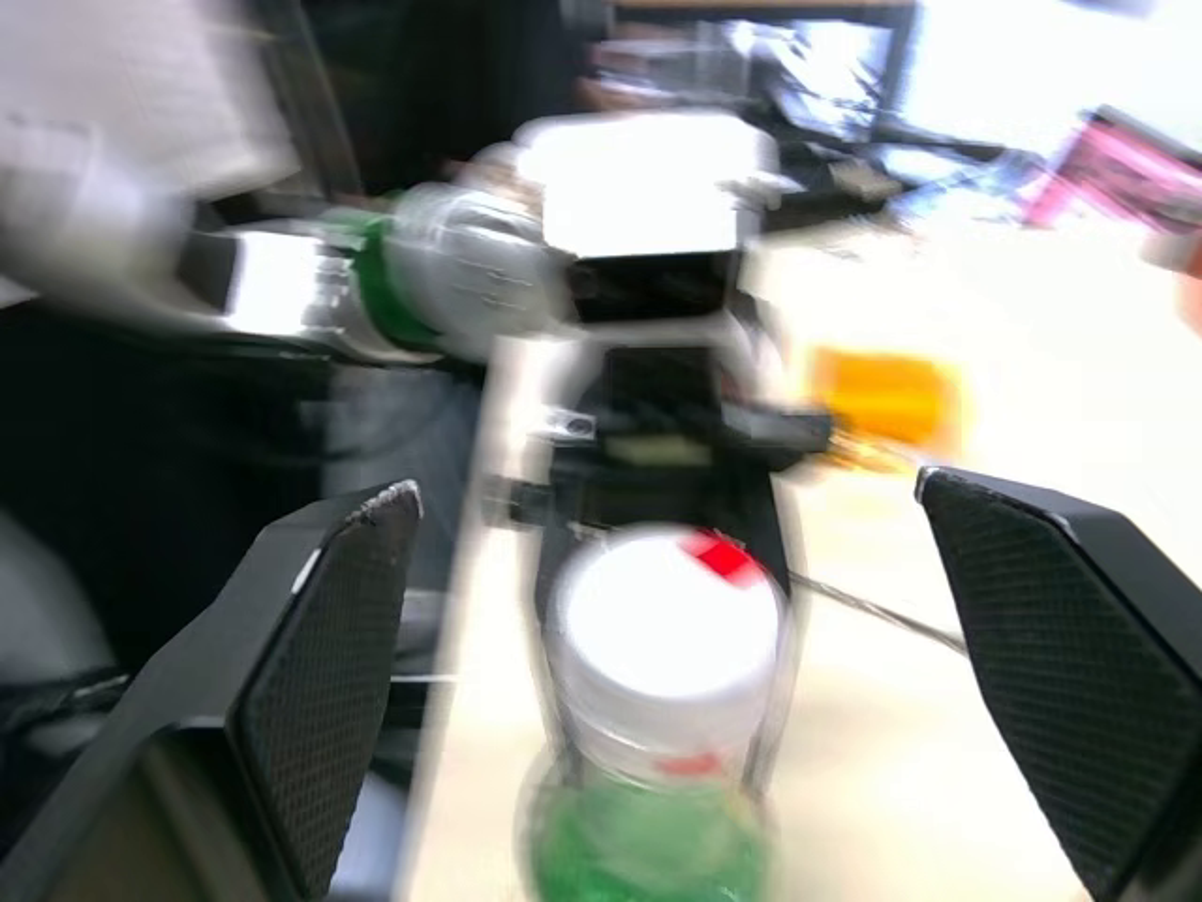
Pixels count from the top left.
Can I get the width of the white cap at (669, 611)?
3cm
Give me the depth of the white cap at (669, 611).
10cm
